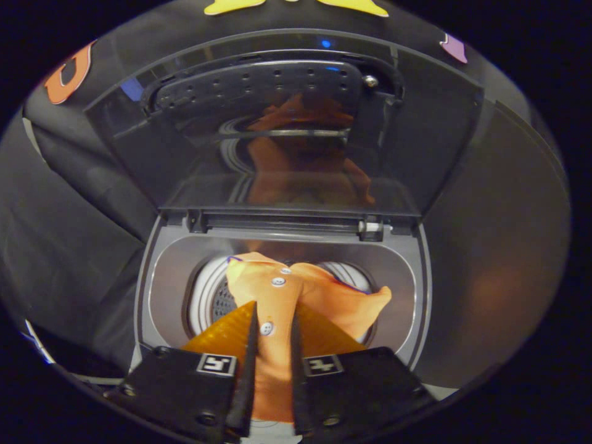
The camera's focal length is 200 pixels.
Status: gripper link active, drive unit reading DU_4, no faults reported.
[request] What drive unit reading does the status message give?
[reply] DU_4
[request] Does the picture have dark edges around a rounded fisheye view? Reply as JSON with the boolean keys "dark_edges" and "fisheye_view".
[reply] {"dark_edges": true, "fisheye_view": true}
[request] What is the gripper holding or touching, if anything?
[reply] The gripper's fingers appear to be holding an orange piece of clothing with buttons.
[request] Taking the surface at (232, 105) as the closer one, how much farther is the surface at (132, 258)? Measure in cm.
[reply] It's 62.7 centimetres deeper.
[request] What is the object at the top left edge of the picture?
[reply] It is an orange, rounded letter-like shape with a hole in it, set against a dark background.
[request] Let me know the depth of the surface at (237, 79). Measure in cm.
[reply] I'd say 9.5 centimetres.
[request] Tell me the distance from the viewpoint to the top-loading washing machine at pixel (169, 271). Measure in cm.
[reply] I'd estimate 22.2 centimetres.
